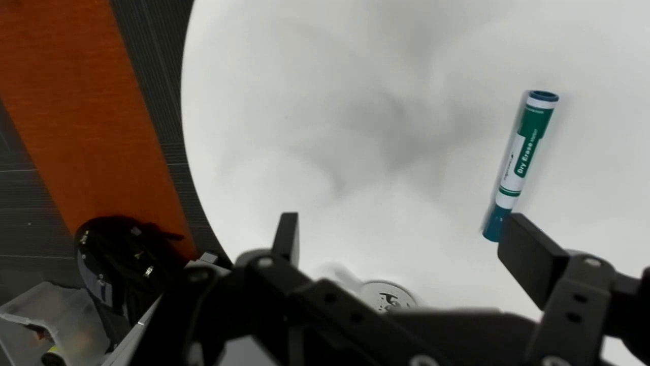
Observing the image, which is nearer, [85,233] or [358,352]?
[358,352]

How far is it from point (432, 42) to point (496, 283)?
0.235 metres

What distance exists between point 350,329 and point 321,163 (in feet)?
0.892

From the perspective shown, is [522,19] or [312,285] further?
[522,19]

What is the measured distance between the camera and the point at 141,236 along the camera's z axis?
4.859ft

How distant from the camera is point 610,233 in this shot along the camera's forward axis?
1.030 ft

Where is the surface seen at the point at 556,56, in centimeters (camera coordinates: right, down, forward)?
(16.2, -9.0, 26.4)

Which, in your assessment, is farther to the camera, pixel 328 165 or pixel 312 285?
pixel 328 165

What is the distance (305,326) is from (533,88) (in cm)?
26.6

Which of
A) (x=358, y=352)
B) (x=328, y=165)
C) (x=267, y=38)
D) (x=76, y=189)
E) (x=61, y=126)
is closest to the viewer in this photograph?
(x=358, y=352)

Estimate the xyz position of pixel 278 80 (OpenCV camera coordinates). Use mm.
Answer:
(-43, -89, 323)

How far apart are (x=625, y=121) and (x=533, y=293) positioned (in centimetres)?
21.8

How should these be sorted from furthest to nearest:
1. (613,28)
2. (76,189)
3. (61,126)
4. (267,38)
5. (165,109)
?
1. (76,189)
2. (61,126)
3. (165,109)
4. (267,38)
5. (613,28)

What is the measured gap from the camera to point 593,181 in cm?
29.8

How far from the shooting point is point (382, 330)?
79mm

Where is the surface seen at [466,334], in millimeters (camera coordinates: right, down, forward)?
(33, 35, 88)

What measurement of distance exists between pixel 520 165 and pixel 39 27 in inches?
59.90

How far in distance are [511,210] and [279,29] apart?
24.1 centimetres

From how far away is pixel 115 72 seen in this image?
4.046ft

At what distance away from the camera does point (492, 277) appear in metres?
0.361

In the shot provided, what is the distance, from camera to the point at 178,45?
113.7cm

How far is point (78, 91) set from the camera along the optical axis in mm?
1304

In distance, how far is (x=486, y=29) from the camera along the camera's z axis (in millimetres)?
267
